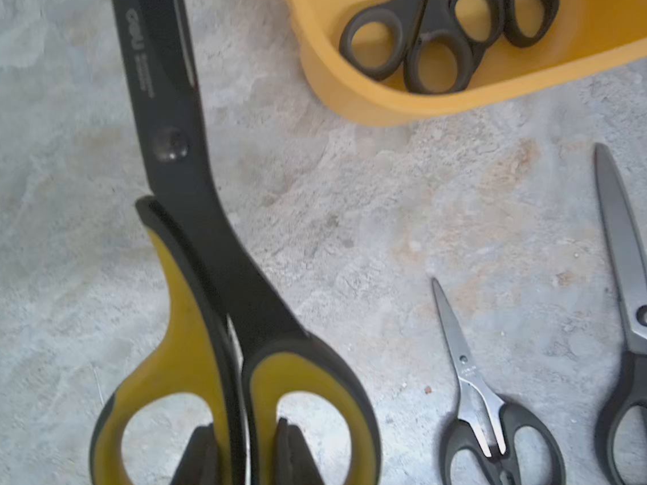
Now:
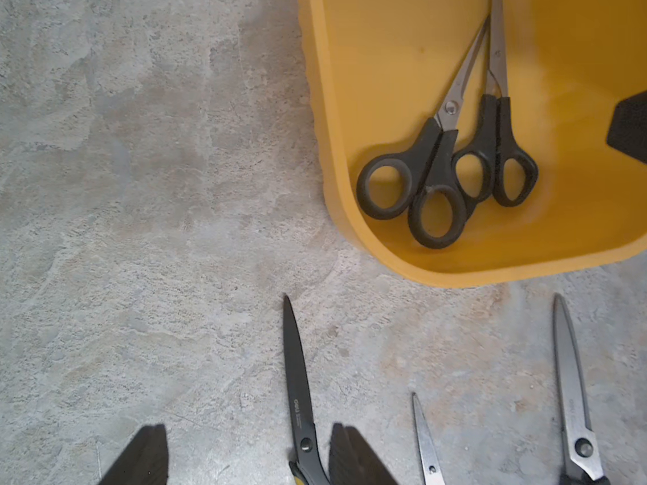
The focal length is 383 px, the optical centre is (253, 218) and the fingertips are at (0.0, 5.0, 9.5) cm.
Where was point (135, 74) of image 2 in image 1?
out of view
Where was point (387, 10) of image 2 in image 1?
out of view
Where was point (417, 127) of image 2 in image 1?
out of view
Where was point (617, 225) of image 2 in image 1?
out of view
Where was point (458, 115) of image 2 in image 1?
out of view
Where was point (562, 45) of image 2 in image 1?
out of view
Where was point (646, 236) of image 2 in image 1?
out of view
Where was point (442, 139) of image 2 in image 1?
out of view
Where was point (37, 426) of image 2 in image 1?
[33, 356]
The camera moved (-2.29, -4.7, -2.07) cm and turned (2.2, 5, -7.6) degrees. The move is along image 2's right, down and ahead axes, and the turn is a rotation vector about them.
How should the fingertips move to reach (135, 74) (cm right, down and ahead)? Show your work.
In image 1: out of view, so can't triangulate
Depth by eye ≈ 21.8 cm
Right of the camera ≈ -6.7 cm
Down from the camera ≈ -7.7 cm
From the fingertips = (right, down, depth) − fingertips = (-6.7, -7.7, 21.8) − (0.0, 5.0, 9.5) = (-6.7, -12.7, 12.3) cm
Is that point where the fingertips would close? no
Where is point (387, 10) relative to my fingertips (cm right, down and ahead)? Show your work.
In image 1: out of view, so can't triangulate
Depth by eye ≈ 22.4 cm
Right of the camera ≈ 7.9 cm
Down from the camera ≈ -11.4 cm
From the fingertips = (right, down, depth) − fingertips = (7.9, -11.4, 22.4) − (0.0, 5.0, 9.5) = (7.9, -16.4, 12.9) cm
Is that point where the fingertips would close? no
